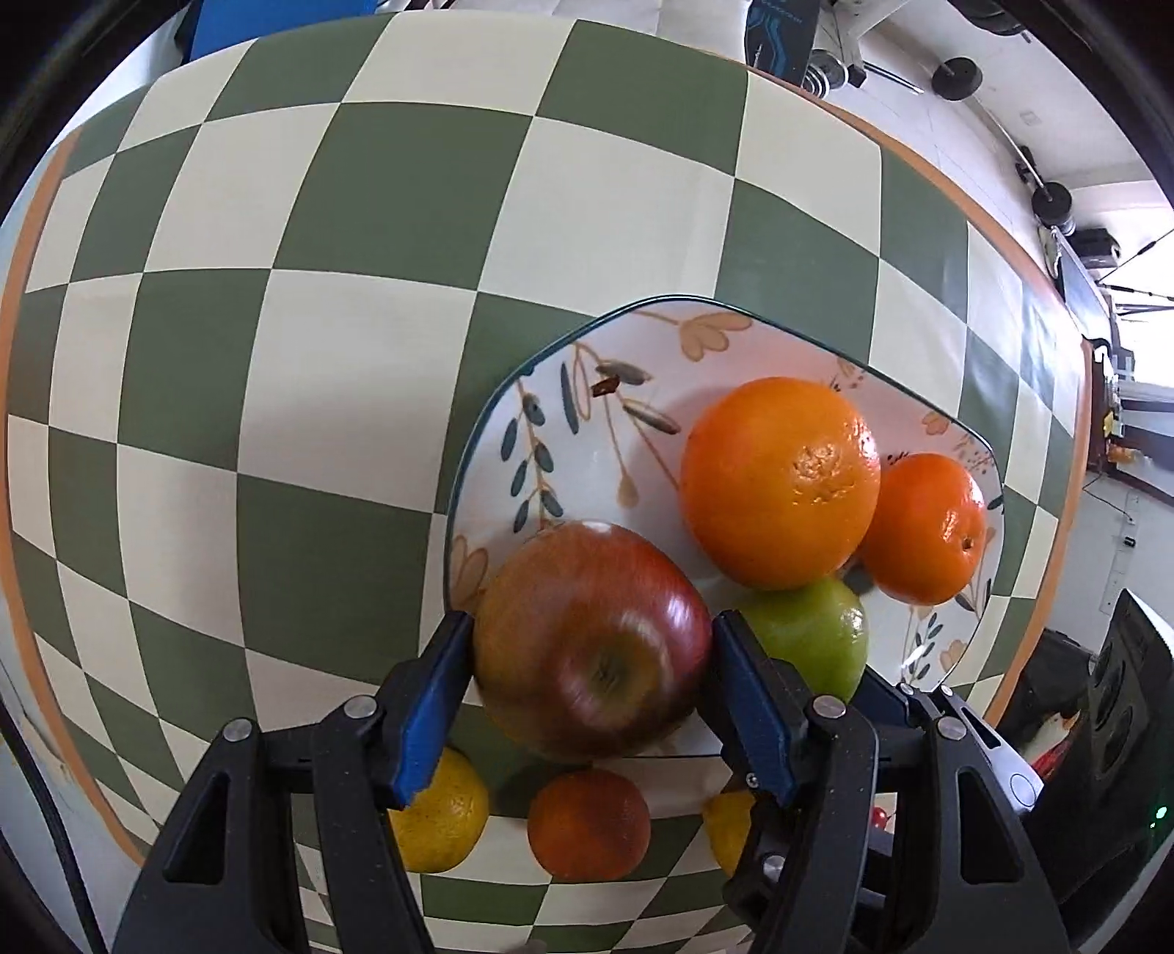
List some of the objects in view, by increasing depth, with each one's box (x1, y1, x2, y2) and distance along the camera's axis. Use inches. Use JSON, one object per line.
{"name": "large orange fruit", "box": [680, 377, 880, 589], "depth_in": 4.1}
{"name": "green lime", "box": [737, 577, 868, 702], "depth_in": 4.8}
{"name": "yellow lemon", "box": [388, 748, 489, 873], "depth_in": 4.9}
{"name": "large orange fruit", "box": [860, 454, 986, 606], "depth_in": 5.1}
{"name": "white floral plate", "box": [445, 297, 1003, 688], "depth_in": 5.4}
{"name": "large orange fruit", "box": [528, 768, 651, 881], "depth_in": 5.5}
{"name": "yellow lemon", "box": [702, 790, 754, 876], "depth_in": 7.2}

